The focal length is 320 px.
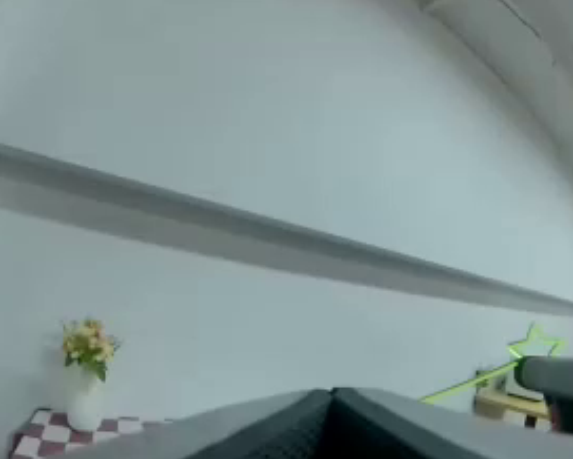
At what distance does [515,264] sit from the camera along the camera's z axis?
181.0cm

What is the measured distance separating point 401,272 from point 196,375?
3.402ft

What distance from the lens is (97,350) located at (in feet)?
2.516

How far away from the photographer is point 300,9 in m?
1.223

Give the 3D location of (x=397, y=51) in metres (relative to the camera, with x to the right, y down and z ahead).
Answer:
(0.557, -0.947, 1.486)

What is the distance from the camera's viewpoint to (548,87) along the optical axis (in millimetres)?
1993

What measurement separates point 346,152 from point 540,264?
202.4 cm

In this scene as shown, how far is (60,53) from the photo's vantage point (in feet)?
2.616

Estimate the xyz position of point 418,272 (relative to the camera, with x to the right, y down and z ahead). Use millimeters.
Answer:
(682, 225, 1550)

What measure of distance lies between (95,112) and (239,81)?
18.60 inches

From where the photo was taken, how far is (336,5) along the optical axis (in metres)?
1.329

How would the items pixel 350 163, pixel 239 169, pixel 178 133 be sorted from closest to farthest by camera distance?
pixel 178 133, pixel 239 169, pixel 350 163

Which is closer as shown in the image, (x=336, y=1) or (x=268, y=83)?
(x=268, y=83)

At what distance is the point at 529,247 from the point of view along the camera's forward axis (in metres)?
1.960

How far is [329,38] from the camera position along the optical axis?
127.5 cm

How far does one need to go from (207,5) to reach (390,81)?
896mm

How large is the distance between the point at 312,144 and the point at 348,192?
0.761 ft

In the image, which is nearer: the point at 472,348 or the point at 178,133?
the point at 178,133

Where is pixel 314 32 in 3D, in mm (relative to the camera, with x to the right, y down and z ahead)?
(103, -845, 1242)

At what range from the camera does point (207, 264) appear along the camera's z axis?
3.582 ft

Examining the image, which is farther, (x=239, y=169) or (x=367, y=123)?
(x=367, y=123)

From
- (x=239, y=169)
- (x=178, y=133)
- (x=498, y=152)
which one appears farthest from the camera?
(x=498, y=152)

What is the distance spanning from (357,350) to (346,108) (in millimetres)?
1049
